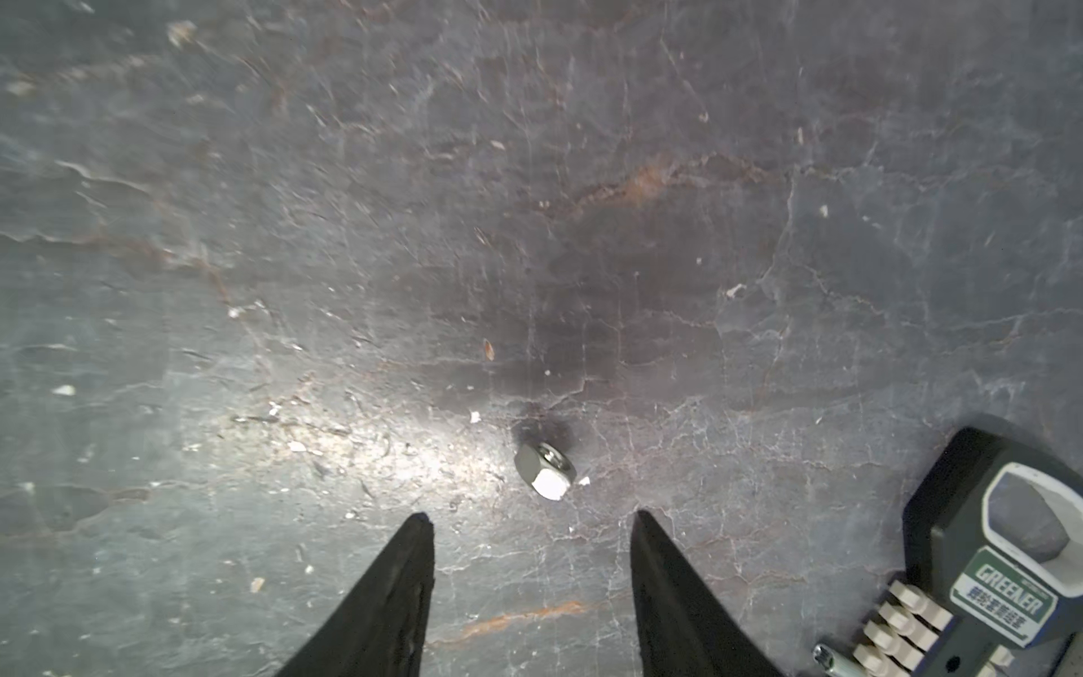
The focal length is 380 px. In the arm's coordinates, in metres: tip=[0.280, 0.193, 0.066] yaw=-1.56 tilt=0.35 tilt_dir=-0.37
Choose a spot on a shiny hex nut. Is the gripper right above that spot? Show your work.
Shiny hex nut: pixel (544, 469)
Going straight down, the gripper lands at: (512, 456)
Gap right in the image: about 0.010 m
Gap up in the image: about -0.001 m
Image right, in the arm's axes = (cos(yaw), sin(yaw)) = (cos(-1.56), sin(-1.56)) = (0.011, -1.000)
Image up, in the arm's axes = (-sin(yaw), cos(yaw)) = (1.000, 0.011)
Move = gap right * image right + gap up * image up = 0.010 * (0.011, -1.000) + (-0.001) * (1.000, 0.011) = (-0.001, -0.010) m
New position = tip + move = (0.280, 0.193) + (-0.001, -0.010) = (0.279, 0.183) m
Length of the move = sqrt((-0.001)^2 + (-0.010)^2) = 0.010 m
Lined up (within 0.02 m)? 0.010 < 0.02, so yes
